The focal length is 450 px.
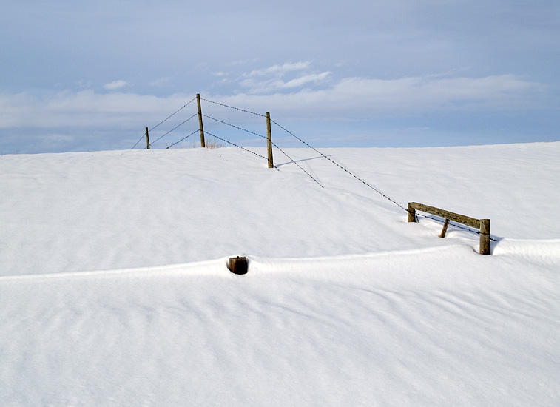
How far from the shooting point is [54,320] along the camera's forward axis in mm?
4883

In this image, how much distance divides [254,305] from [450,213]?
3859 mm

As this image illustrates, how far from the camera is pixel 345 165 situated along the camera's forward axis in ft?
43.5

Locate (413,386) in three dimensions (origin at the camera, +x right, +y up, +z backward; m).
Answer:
(1.12, -1.54, -3.80)

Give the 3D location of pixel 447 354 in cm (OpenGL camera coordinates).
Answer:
(161, -145, -437)

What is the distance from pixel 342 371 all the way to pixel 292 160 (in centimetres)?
974

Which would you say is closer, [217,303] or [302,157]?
[217,303]

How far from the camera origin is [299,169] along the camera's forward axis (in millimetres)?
12219

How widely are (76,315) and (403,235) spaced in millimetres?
5282

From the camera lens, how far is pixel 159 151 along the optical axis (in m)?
14.9

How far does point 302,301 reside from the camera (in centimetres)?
545

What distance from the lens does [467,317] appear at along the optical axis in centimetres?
522

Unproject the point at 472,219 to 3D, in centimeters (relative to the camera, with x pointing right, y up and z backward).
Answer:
(293, -24, -689)

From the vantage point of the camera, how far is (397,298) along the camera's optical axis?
18.5 ft

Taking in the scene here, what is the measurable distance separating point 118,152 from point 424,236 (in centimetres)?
1067

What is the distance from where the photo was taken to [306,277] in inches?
246

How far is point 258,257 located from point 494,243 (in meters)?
3.97

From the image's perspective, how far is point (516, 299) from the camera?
5906 millimetres

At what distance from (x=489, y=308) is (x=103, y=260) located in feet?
17.1
